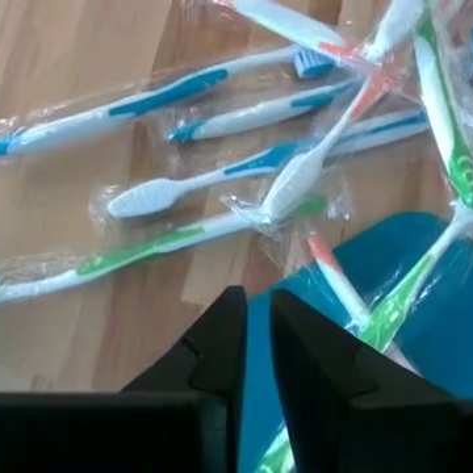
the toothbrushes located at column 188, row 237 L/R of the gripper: Left
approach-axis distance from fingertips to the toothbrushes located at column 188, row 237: 3 inches
